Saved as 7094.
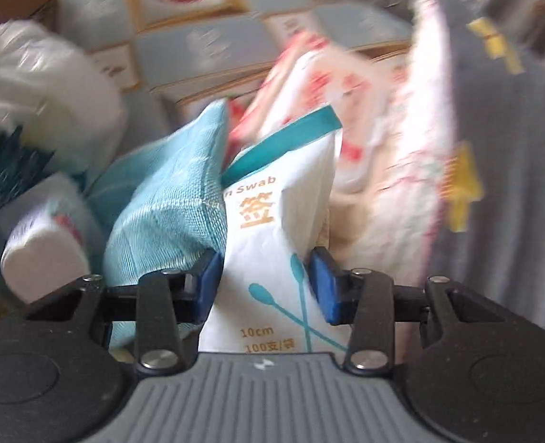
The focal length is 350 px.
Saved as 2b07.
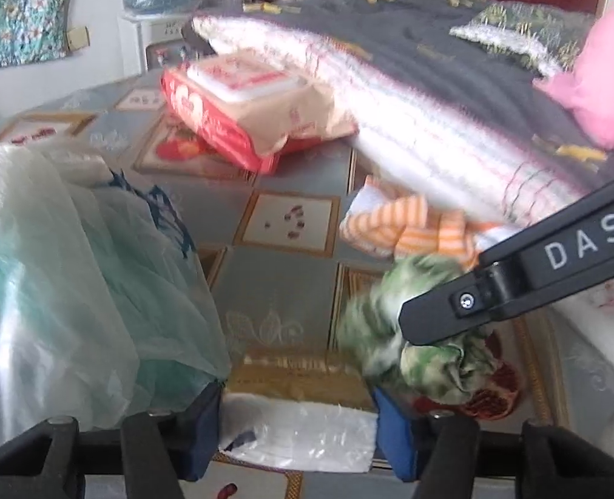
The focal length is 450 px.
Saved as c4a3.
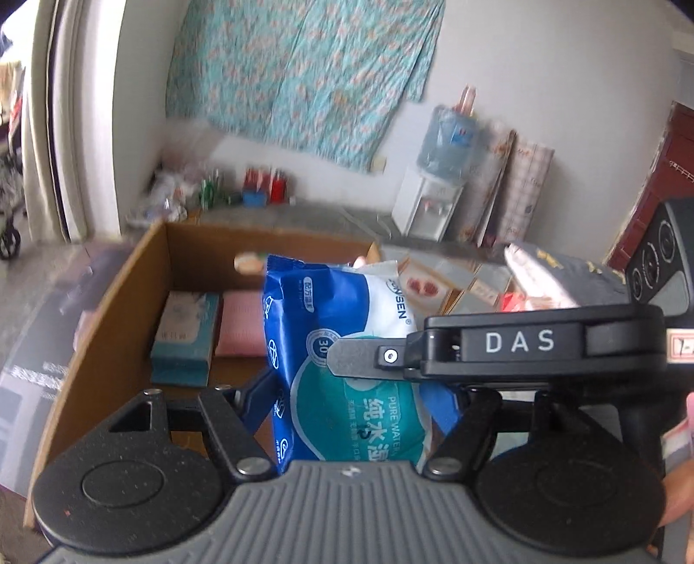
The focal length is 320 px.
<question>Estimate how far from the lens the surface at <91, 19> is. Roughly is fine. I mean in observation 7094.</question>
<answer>Approx. 0.31 m</answer>
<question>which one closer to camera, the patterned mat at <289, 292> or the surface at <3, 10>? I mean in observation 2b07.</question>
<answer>The patterned mat at <289, 292></answer>
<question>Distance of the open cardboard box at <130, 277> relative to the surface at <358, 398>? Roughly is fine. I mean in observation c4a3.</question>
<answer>Approx. 0.28 m</answer>
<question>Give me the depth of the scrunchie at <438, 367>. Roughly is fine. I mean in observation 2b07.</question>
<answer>Approx. 0.16 m</answer>
